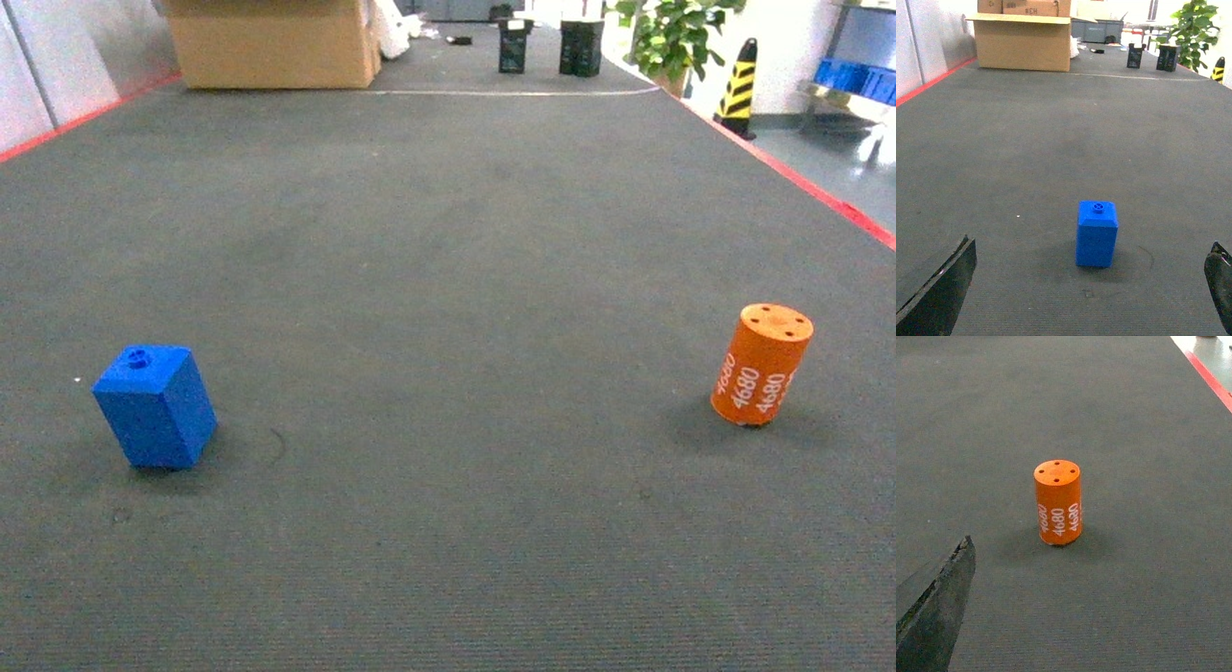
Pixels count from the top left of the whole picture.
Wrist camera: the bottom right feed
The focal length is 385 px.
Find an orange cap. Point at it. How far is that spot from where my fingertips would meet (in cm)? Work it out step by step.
Where the fingertips would meet: at (1132, 538), depth ≈ 10.1 cm
Orange cap: at (1058, 503), depth ≈ 36.7 cm
Ahead = object depth − fingertip depth = 36.7 − 10.1 = 26.6 cm
Right of the fingertips ≈ -4.7 cm
Down from the fingertips ≈ 2.7 cm
Straight-line distance = √(ahead² + right² + down²) = √(26.6² + (-4.7)² + 2.7²) = 27.1 cm
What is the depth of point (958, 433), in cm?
62.7
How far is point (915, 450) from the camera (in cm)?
57.3
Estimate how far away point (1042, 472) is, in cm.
37.7
